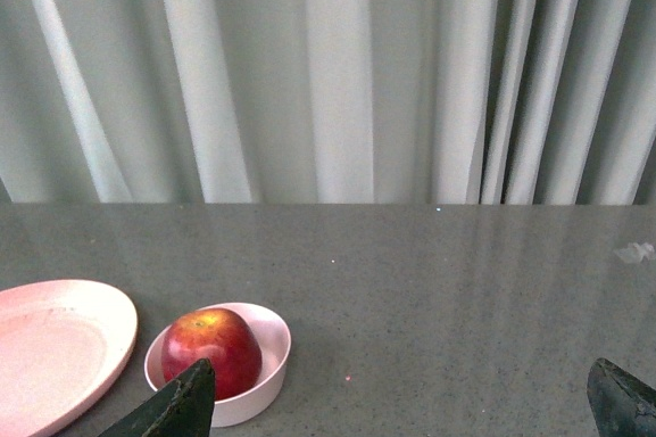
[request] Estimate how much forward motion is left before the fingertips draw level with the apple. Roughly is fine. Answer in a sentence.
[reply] The forward offset of the apple from the gripper's fingertips along the gripper's pointing direction is 207 millimeters.
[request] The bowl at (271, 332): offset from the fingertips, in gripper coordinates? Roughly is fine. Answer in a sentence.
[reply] In the gripper frame, the offset from the fingertips to the bowl at (271, 332) is 96 millimeters left, 194 millimeters down and 263 millimeters forward.
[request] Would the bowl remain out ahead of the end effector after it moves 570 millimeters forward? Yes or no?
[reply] no
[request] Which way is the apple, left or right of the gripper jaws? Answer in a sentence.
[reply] Horizontally, the apple is offset from the gripper to the left.
